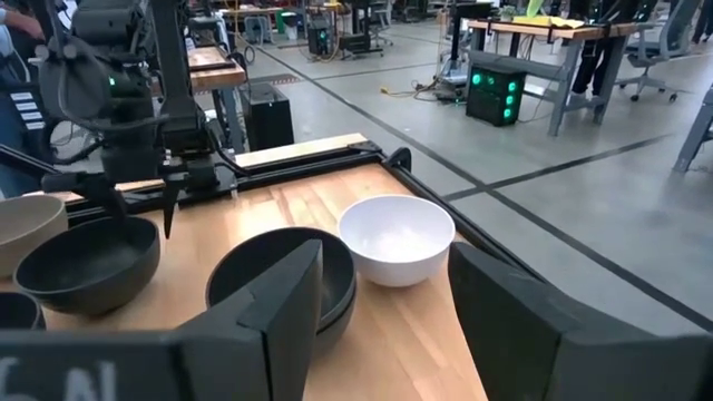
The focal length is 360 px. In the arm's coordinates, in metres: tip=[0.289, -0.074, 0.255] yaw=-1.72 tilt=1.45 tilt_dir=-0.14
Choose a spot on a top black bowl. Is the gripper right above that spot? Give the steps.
Top black bowl: at (251, 257)
Going straight down, the gripper lands: below the picture
Offset right in the picture ≈ -0.142 m
Offset up in the picture ≈ 0.249 m
Picture right, in the arm's axes = (cos(yaw), sin(yaw)) = (cos(-1.72), sin(-1.72)) = (-0.149, -0.989)
Picture up, in the arm's axes = (-sin(yaw), cos(yaw)) = (0.989, -0.149)
Move = offset right * picture right + offset up * picture up = -0.142 * (-0.149, -0.989) + 0.249 * (0.989, -0.149) = (0.267, 0.103) m
New position = tip + move = (0.289, -0.074) + (0.267, 0.103) = (0.556, 0.029) m
Distance to move = sqrt(0.267^2 + 0.103^2) = 0.286 m
Lined up (within 0.02 m)? 0.286 >= 0.02, so no
